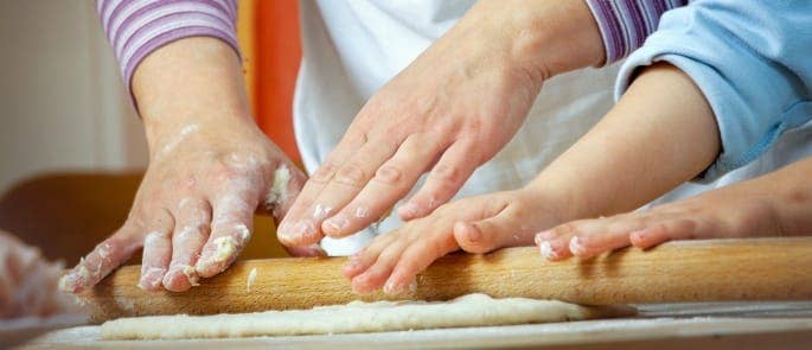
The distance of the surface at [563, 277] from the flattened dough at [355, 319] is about 0.132 meters.
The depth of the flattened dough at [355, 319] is 1.083 meters.
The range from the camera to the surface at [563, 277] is 1.107 meters.
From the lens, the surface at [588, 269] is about 1.104 meters away.
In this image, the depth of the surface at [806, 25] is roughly 1.224 meters.
